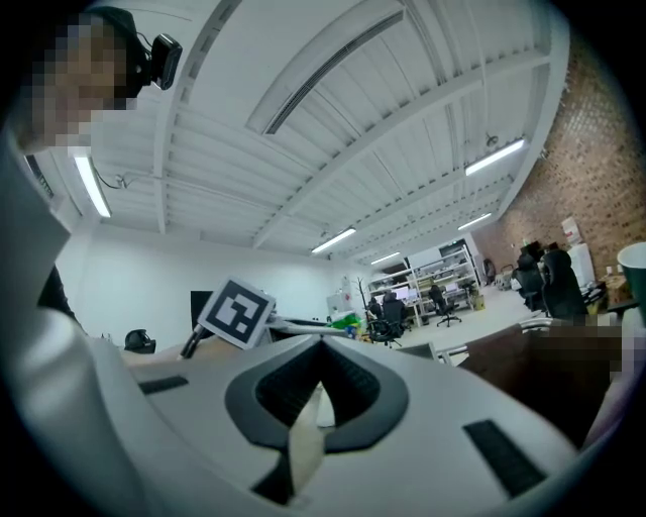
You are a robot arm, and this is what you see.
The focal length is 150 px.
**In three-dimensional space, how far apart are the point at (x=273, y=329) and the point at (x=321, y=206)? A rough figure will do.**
about 2.8 m

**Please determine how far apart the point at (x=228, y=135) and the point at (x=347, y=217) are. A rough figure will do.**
about 2.6 m

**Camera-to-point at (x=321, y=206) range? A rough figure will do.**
about 2.8 m

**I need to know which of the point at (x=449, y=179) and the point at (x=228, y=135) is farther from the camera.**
the point at (x=449, y=179)

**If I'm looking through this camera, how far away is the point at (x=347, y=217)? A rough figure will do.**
about 3.3 m

